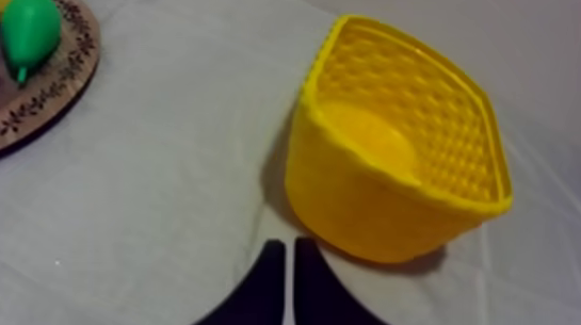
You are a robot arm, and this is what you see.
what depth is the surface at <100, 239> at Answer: 0.262 m
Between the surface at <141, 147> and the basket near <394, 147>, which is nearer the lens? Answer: the surface at <141, 147>
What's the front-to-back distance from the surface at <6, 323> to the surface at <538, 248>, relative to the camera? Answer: 0.226 m
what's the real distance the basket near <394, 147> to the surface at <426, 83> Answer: 0.078 m
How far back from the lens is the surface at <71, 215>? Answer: 0.264 m
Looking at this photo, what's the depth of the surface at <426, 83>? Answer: 0.423 m
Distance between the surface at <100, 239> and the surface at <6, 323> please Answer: 0.091 m
